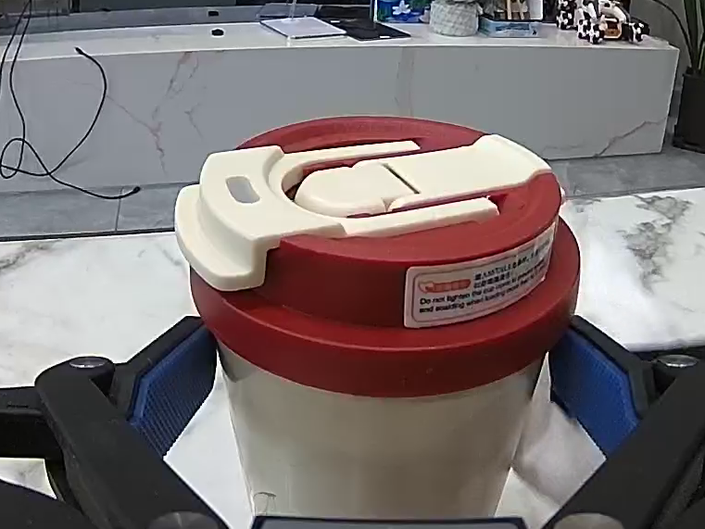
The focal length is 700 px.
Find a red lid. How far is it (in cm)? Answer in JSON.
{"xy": [325, 321], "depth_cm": 10.3}
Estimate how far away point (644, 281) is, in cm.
45.4
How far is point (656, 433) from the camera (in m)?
0.077
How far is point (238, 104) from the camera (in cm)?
140.8
